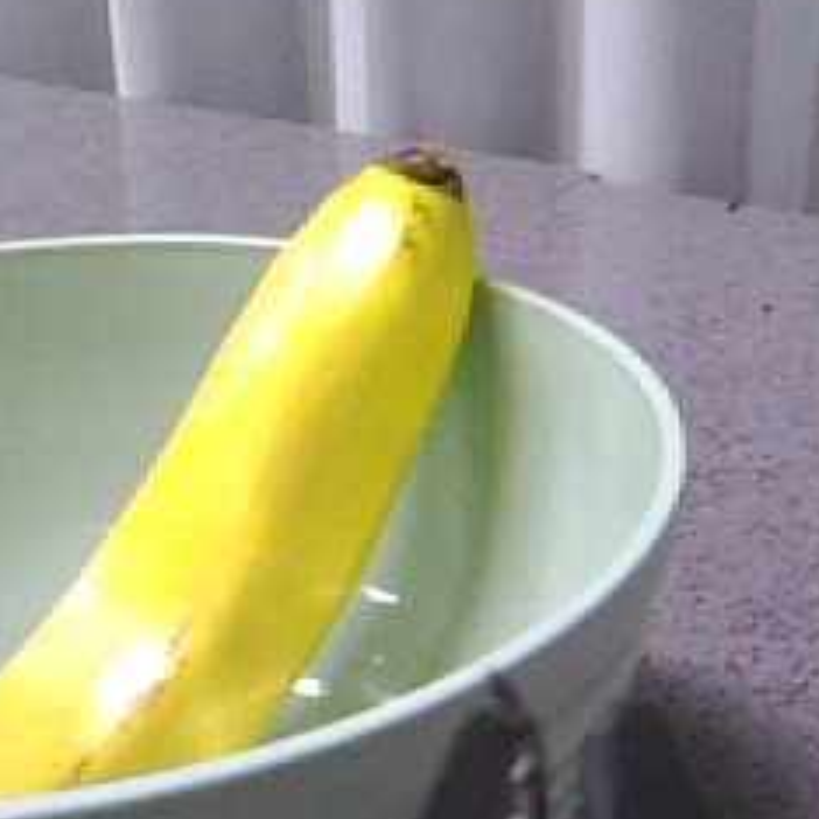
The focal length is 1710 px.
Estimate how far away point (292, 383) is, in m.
0.30
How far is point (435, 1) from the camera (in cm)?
79.2
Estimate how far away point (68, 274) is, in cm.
35.1
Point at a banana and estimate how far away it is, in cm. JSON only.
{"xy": [253, 509], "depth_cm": 29.3}
